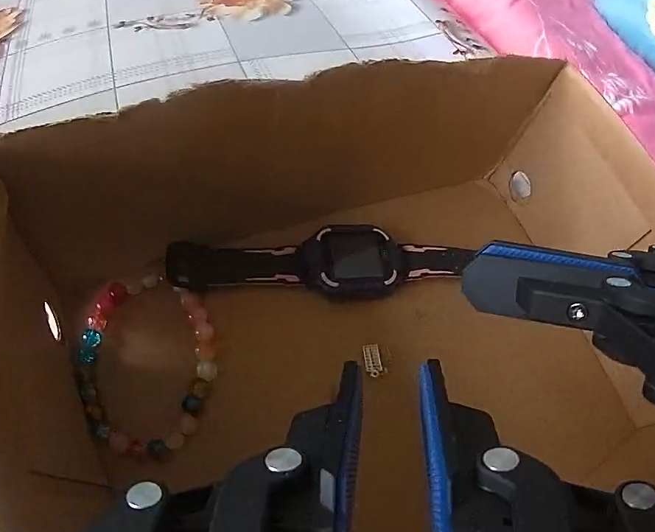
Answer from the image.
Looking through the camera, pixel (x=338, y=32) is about 14.3 in away.
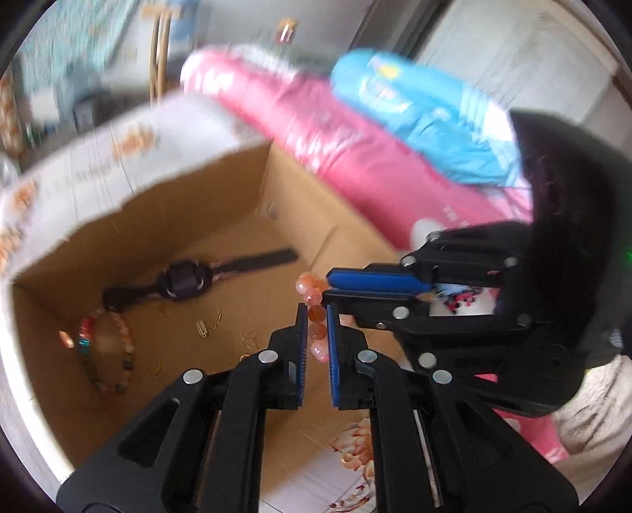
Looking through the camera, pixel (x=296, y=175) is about 8.3 in away.
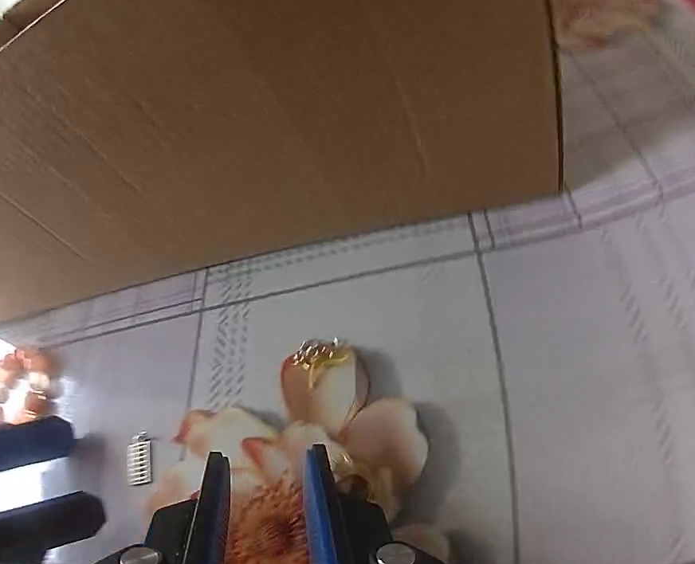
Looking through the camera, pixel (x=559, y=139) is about 5.1 in away.
